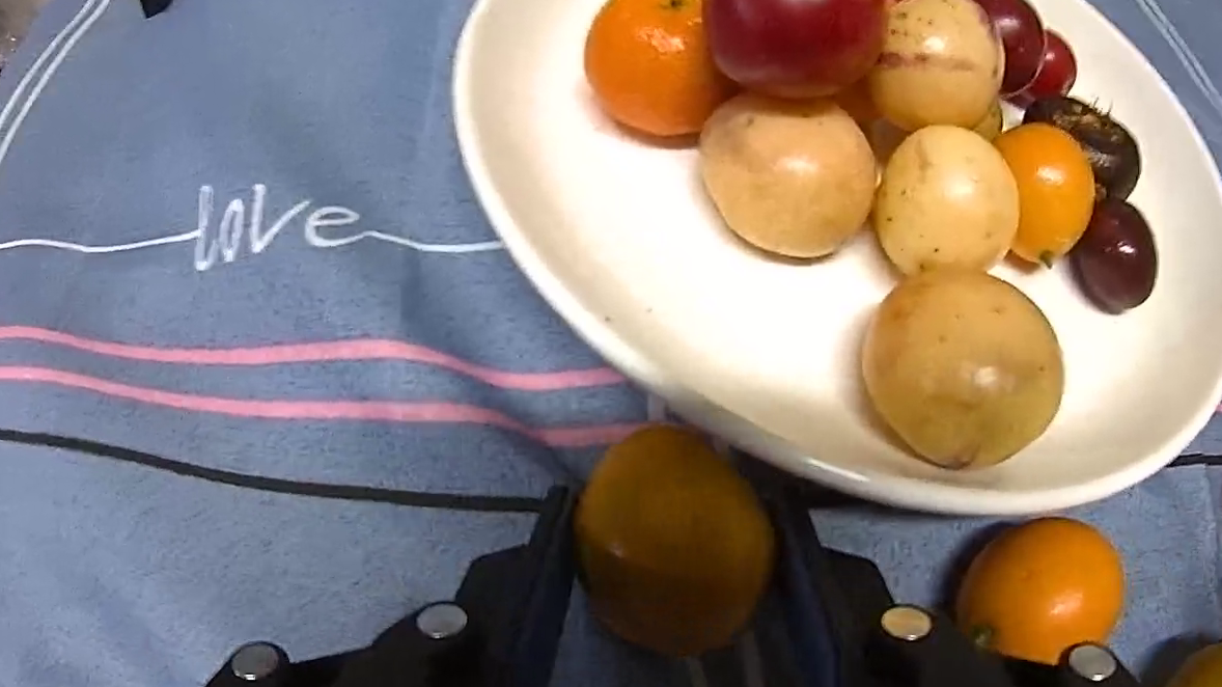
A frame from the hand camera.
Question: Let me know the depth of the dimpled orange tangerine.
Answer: It's roughly 14.7 centimeters from the lens.

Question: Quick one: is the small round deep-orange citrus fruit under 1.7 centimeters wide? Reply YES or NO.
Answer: NO

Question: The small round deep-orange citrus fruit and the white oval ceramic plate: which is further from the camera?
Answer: The white oval ceramic plate is deeper.

